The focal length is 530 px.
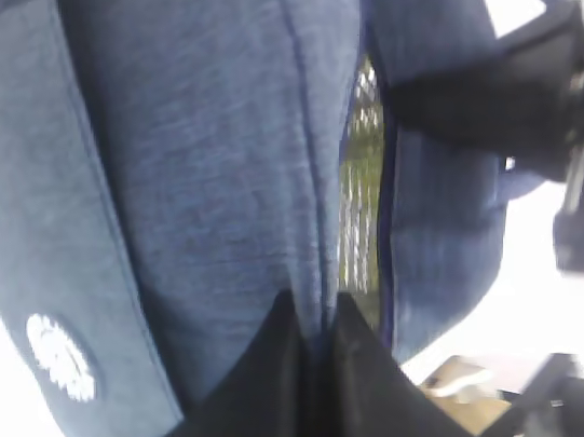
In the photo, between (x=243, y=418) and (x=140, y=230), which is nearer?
(x=243, y=418)

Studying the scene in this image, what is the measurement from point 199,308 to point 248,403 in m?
0.06

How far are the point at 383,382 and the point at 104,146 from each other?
8.9cm

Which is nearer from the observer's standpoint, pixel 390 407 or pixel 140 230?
pixel 390 407

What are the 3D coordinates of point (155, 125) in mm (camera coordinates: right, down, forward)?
(-31, -21, 121)

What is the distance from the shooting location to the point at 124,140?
128 millimetres

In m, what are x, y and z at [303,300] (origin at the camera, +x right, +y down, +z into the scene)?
(0.002, 0.016, 0.107)

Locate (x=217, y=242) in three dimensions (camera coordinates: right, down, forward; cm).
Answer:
(-1.7, 0.5, 12.0)

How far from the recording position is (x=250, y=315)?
0.12 metres

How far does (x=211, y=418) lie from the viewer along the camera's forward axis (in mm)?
74

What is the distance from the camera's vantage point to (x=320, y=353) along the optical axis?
10.0 cm

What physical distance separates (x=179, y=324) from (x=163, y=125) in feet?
0.17

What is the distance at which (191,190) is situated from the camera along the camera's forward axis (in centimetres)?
11.9

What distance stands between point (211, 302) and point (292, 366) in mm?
44

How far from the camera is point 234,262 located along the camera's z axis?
0.12 meters

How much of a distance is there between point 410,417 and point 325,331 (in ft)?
0.10

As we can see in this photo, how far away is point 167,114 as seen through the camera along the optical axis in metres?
0.12

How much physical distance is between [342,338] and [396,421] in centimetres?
2.5

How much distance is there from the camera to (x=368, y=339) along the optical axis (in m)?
0.10

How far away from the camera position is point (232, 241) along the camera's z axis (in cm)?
11.8

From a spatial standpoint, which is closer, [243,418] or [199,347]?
[243,418]
